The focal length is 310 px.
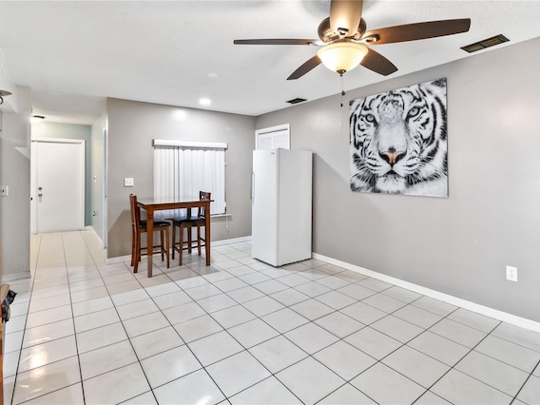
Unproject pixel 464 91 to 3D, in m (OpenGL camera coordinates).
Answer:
(1.83, 1.04, -2.89)

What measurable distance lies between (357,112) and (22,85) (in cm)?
406

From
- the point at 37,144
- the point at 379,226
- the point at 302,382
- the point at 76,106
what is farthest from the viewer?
the point at 37,144

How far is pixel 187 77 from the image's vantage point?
3.42 m

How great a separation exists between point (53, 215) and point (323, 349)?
6502 mm

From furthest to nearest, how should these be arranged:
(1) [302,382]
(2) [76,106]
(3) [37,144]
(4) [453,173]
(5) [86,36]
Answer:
(3) [37,144] > (2) [76,106] > (4) [453,173] > (5) [86,36] > (1) [302,382]

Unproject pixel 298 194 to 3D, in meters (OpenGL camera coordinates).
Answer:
(0.41, 0.11, -4.36)

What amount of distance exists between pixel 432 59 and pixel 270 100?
221 centimetres

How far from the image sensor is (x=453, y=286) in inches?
119

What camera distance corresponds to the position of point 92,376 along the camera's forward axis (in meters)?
1.95

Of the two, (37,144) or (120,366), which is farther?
(37,144)

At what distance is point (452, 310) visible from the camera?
2.90 m

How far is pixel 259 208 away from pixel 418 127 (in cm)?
227

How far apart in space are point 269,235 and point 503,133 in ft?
9.19

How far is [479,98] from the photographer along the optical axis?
279 centimetres

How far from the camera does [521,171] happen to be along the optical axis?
2560 mm

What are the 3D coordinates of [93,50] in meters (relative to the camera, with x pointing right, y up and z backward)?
(-1.55, 1.33, -2.72)

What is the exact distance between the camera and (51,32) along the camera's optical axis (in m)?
2.39

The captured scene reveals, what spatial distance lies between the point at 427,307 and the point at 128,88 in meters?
4.18

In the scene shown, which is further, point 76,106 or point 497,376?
point 76,106

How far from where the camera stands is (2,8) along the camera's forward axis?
2.03 meters

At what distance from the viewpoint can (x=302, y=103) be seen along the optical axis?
4648mm
